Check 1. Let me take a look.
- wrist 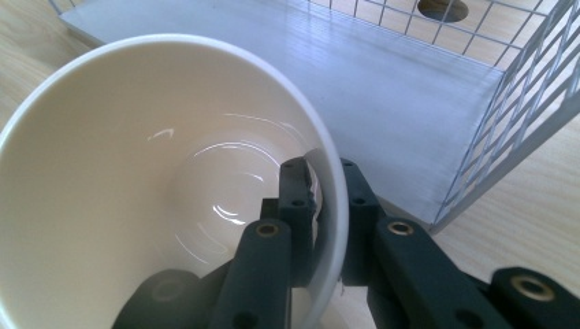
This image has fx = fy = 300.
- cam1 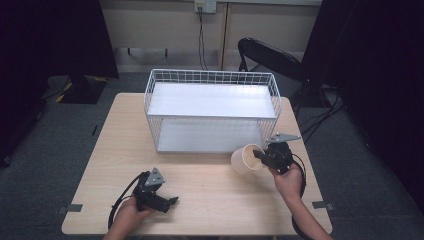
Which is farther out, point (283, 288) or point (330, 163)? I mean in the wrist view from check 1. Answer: That would be point (330, 163).
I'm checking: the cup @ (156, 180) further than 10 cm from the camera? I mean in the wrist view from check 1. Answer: yep
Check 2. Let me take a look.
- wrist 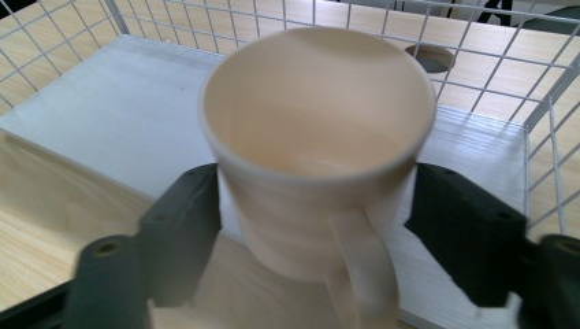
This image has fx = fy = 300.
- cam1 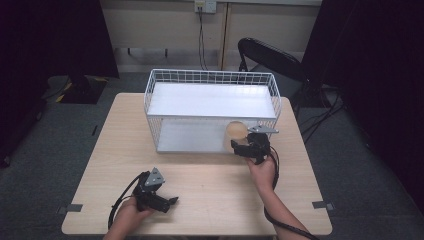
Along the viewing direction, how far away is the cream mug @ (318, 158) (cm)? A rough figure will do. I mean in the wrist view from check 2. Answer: 18 cm, roughly.
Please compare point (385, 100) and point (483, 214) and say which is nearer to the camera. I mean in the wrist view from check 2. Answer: Point (483, 214).
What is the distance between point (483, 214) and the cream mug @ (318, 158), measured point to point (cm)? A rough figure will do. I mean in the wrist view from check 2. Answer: Roughly 11 cm.
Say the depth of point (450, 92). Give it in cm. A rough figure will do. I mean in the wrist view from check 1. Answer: 22 cm from the camera.
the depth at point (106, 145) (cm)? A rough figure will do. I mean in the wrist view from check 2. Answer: Close to 22 cm.
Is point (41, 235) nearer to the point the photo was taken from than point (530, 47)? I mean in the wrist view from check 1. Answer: yep
